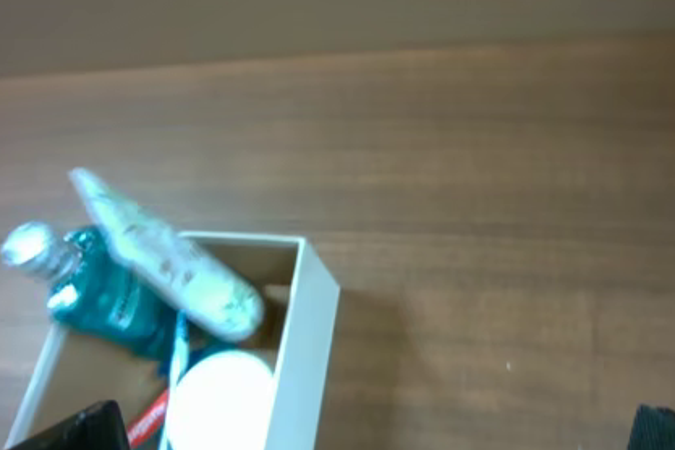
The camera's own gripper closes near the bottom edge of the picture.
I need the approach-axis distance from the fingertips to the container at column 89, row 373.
roughly 10.3 inches
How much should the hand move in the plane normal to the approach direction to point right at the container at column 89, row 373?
left 9.6 inches / down 8.0 inches
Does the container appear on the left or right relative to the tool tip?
left
